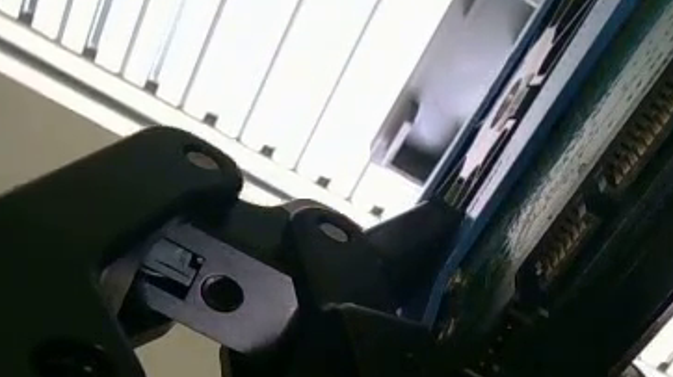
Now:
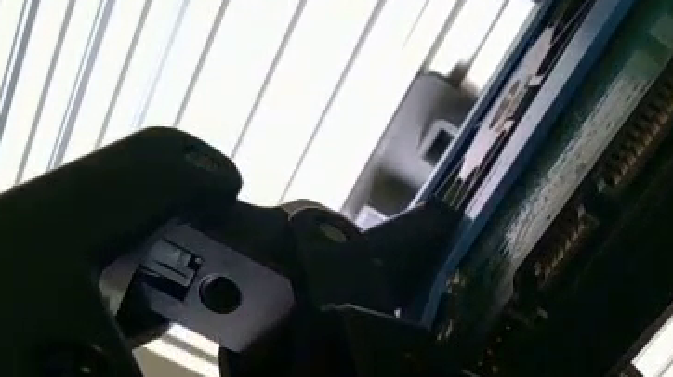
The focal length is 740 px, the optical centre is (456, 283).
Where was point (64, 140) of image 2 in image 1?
out of view
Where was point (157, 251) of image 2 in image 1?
on the gripper
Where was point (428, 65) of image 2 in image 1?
out of view
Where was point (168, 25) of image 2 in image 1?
out of view
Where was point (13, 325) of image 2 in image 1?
on the gripper
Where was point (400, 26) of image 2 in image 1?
out of view
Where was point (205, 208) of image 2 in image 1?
on the gripper
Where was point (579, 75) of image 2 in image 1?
on the gripper
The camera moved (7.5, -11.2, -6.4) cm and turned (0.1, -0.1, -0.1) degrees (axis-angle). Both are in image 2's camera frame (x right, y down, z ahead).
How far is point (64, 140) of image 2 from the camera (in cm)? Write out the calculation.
Match in image 1: out of view, so can't triangulate
Depth by eye ≈ 47.6 cm
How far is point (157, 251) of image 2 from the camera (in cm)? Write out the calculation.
Match in image 1: it moves with the camera, so can't triangulate
Depth by eye ≈ 10.3 cm
